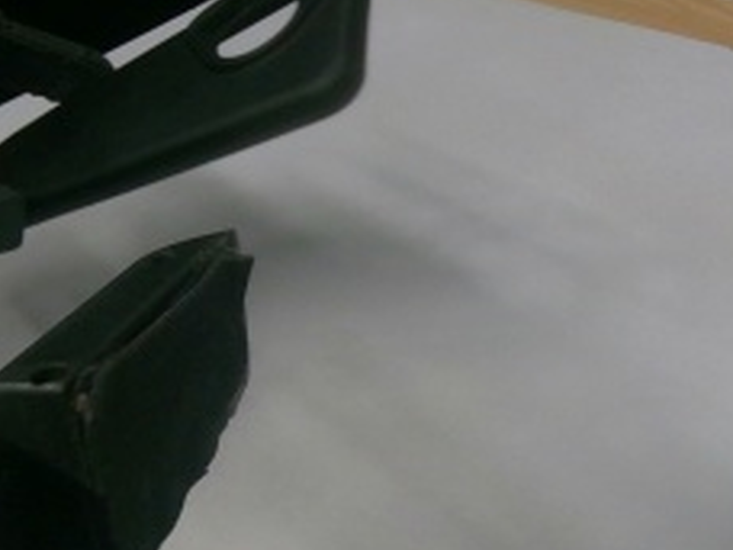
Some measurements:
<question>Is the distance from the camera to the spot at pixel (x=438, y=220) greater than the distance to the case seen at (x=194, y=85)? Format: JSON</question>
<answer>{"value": true}</answer>
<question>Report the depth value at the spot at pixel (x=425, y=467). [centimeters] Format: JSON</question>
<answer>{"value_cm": 24}</answer>
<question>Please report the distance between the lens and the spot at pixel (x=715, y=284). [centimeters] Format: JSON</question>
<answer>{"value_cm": 26}</answer>
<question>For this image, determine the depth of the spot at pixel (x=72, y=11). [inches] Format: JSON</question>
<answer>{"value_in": 43}</answer>
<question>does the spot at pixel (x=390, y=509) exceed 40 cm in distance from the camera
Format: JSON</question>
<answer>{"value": false}</answer>
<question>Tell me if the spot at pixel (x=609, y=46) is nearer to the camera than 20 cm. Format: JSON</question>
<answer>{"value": false}</answer>
